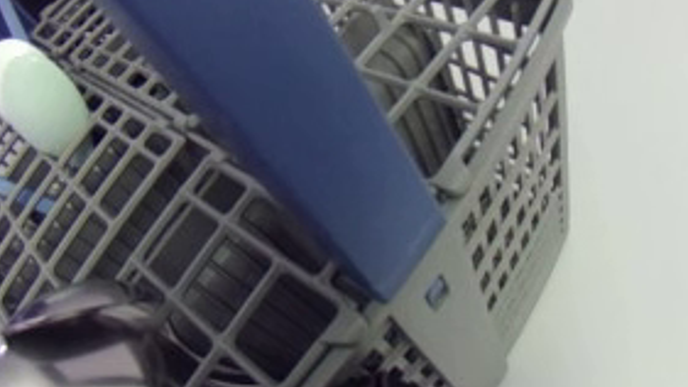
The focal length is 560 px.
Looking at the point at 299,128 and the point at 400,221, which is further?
the point at 400,221

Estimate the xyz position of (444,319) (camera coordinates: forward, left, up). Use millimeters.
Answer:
(117, -22, -27)

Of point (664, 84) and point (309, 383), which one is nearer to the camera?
point (309, 383)

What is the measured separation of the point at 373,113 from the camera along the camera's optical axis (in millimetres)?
77

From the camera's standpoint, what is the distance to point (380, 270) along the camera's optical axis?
92mm

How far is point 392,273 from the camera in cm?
9.5

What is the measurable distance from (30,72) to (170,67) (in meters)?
0.111

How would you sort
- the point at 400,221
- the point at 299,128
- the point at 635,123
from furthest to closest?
the point at 635,123
the point at 400,221
the point at 299,128

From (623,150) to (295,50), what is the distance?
0.650 ft

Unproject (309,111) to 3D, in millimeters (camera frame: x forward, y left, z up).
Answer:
(68, 4, 10)

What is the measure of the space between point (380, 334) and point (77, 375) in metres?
0.059

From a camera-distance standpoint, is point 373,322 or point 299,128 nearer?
point 299,128

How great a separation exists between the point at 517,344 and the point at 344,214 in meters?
0.139

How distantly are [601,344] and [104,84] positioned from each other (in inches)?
7.51

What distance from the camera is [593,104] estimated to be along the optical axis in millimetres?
235

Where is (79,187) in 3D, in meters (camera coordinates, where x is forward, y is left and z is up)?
(0.140, 0.072, 0.003)

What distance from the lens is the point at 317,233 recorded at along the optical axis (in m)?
0.080

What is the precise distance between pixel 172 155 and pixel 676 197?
188 mm

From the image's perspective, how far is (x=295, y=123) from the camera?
0.067 meters

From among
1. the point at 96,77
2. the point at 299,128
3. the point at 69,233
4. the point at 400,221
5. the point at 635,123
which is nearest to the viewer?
the point at 299,128

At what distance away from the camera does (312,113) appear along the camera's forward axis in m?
0.069

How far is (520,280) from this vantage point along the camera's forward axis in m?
0.162

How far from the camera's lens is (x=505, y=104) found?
111 millimetres
